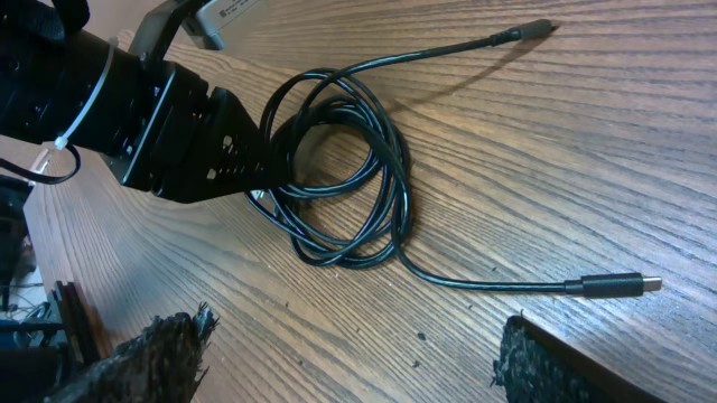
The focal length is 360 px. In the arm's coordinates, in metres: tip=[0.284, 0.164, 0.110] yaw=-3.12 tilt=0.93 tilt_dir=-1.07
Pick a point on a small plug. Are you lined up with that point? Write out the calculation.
Small plug: pixel (608, 286)
Spot straight below the gripper: (476, 336)
Gap right in the image ≈ 0.063 m
Gap up in the image ≈ 0.022 m
Image right, in the arm's axes = (cos(yaw), sin(yaw)) = (cos(-3.12), sin(-3.12)) = (-1.000, -0.022)
Image up, in the arm's axes = (-sin(yaw), cos(yaw)) = (0.022, -1.000)
Move = gap right × image right + gap up × image up = 0.063 × (-1.000, -0.022) + 0.022 × (0.022, -1.000) = (-0.063, -0.023) m
New position = tip + move = (0.284, 0.164) + (-0.063, -0.023) = (0.221, 0.141) m
Distance to move = √((-0.063)² + (-0.023)²) = 0.067 m
Lined up (within 0.02 m)? 0.067 ≥ 0.02, so no
